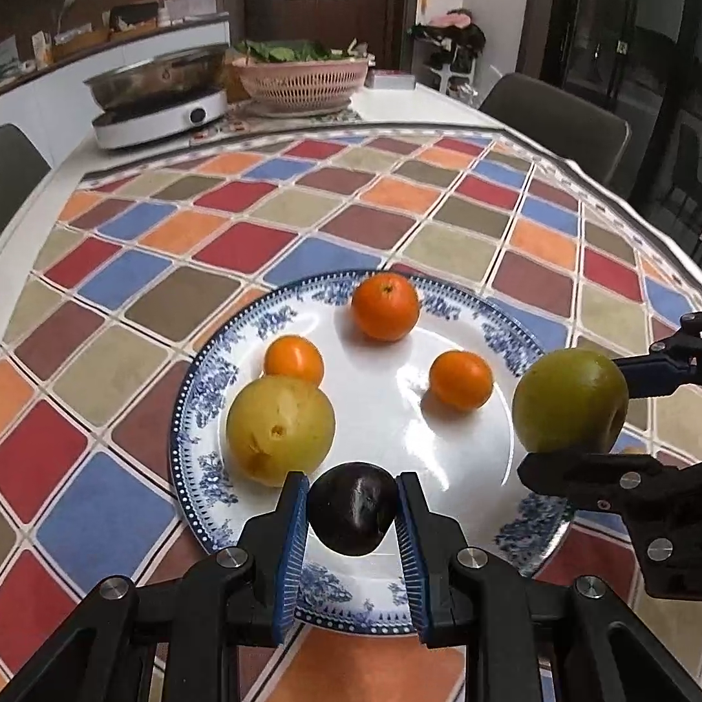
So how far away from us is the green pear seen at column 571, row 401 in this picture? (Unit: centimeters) That's 12.0 centimeters.
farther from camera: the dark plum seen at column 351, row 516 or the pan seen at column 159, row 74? It's the pan.
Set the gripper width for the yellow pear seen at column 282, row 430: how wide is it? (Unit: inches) My estimate is 1.8 inches.
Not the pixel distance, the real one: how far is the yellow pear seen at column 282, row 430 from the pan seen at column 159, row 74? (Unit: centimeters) I'd say 60.7 centimeters.
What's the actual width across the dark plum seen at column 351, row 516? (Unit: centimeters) That'd be about 2.5 centimeters.
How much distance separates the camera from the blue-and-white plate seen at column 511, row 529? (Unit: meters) It's about 0.165 meters away.
